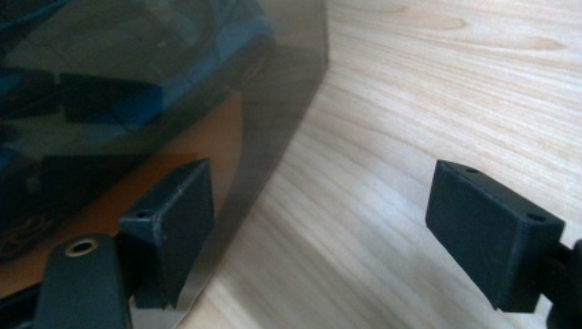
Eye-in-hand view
<question>Determine whether the spot at pixel [255, 291] is positioned at a distance of less than 0.2 meters from the camera. True or false?</question>
<answer>true</answer>
<question>Determine whether the spot at pixel [210, 259] is positioned at a distance of less than 0.06 meters from the camera. True or false?</question>
<answer>false</answer>
<question>Determine whether the spot at pixel [457, 80] is positioned at a distance of less than 0.08 meters from the camera. True or false?</question>
<answer>false</answer>
<question>Determine whether the spot at pixel [444, 188] is positioned at a distance of less than 0.2 meters from the camera. True or false?</question>
<answer>true</answer>
<question>Determine whether the spot at pixel [396, 70] is positioned at a distance of less than 0.072 meters from the camera. True or false?</question>
<answer>false</answer>
<question>Determine whether the spot at pixel [534, 34] is positioned at a distance of less than 0.08 meters from the camera. True or false?</question>
<answer>false</answer>
